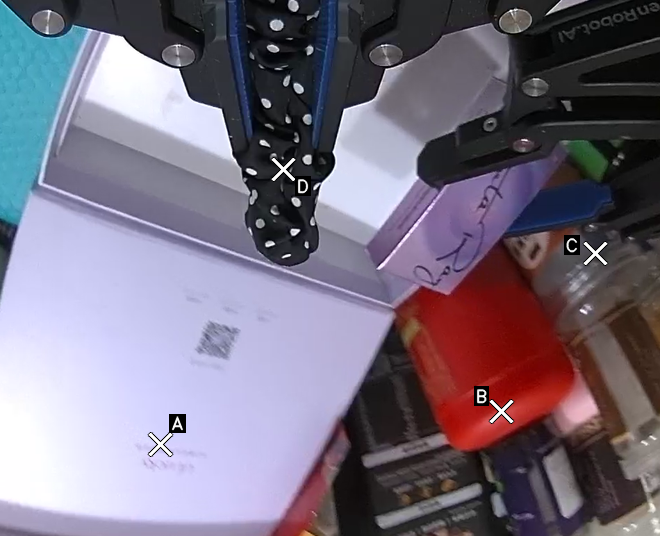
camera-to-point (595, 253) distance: 0.233 m
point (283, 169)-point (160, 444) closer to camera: Point (283, 169)
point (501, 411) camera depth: 0.233 m
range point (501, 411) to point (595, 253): 0.113 m
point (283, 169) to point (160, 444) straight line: 0.183 m
